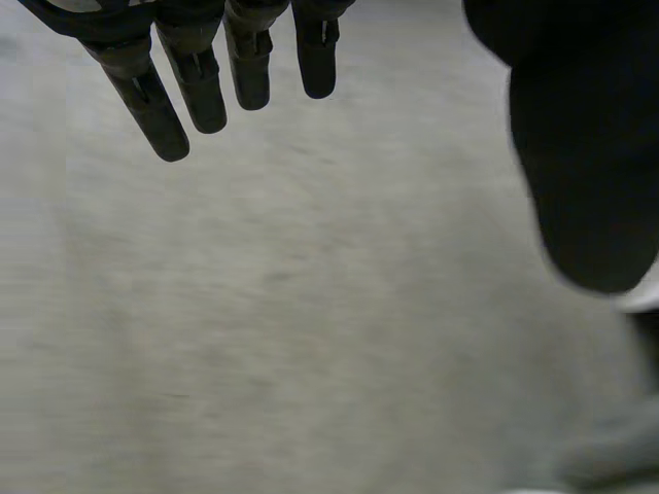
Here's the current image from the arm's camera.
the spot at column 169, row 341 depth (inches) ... 24.2
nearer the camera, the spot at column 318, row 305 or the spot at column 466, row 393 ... spot at column 318, row 305
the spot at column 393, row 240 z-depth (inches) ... 38.4
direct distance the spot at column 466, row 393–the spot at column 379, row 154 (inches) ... 24.7
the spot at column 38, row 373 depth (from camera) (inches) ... 20.2
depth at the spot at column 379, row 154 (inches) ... 42.3
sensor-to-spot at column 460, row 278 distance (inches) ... 41.6
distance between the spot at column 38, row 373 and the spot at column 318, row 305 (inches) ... 17.7
